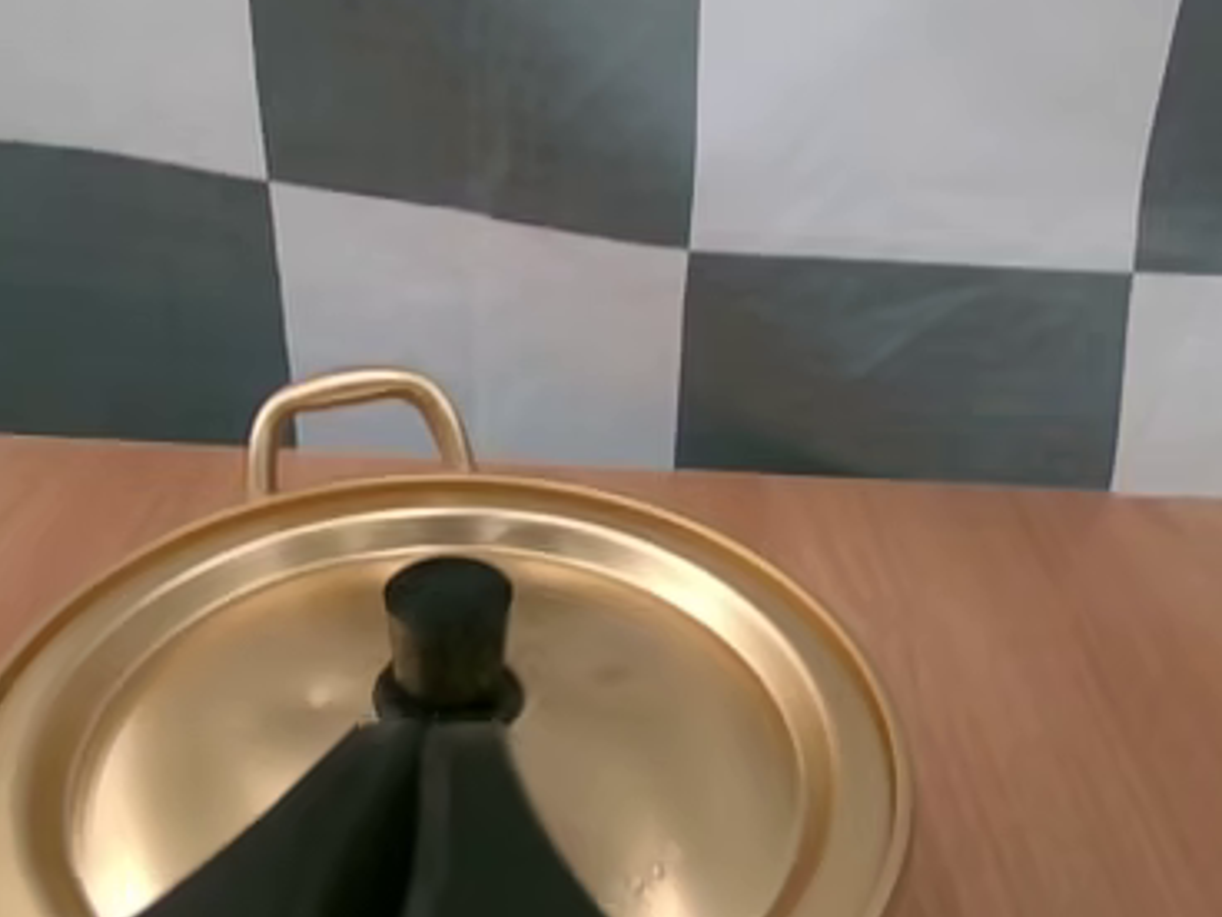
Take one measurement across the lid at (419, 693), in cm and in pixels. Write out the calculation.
Physical size ≈ 16.9 cm
Opposite edges: (5, 663), (893, 729)
Size in pixels = √((893 - 5)² + (729 - 663)²) = 890 px
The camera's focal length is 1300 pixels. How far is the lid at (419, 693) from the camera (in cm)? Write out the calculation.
Distance = focal length · physical size / size in pixels = 1300 · 16.9 / 890 = 24.7 cm
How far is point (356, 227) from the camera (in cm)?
47.0
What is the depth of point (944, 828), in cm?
31.4
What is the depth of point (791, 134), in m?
0.432
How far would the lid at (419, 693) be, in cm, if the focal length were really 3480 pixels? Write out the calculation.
Distance = focal length · physical size / size in pixels = 3480 · 16.9 / 890 = 66.1 cm
